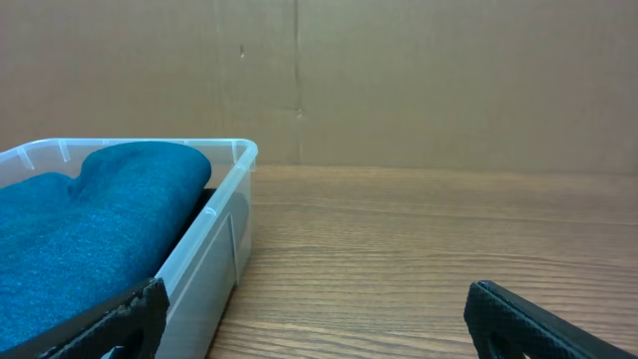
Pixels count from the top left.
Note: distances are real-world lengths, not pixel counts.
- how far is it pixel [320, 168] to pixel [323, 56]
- 8.1 inches
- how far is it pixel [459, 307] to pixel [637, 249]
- 10.5 inches
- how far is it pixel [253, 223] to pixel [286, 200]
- 3.0 inches
